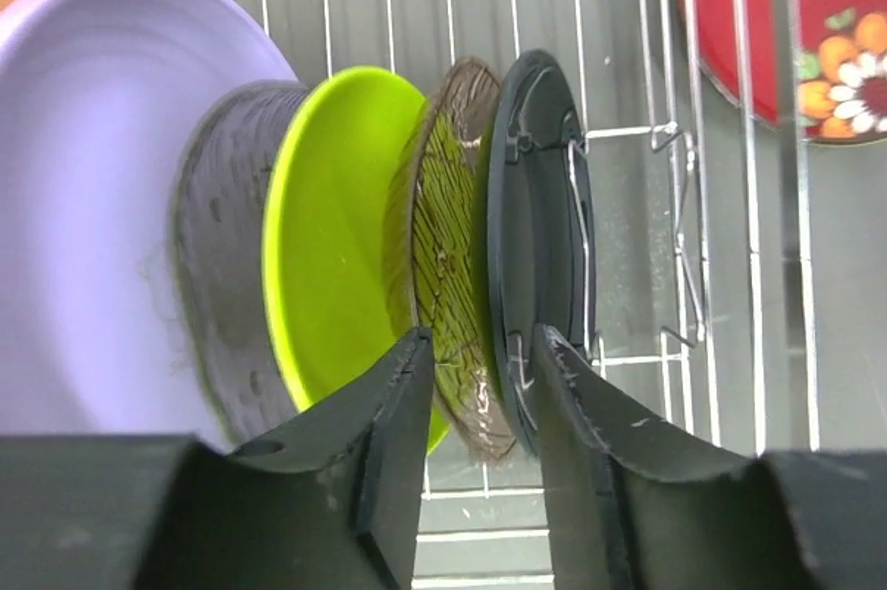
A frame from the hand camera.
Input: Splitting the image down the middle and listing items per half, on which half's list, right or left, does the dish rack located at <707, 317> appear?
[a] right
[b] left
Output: [a]
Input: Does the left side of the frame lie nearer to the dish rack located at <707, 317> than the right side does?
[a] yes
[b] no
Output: [b]
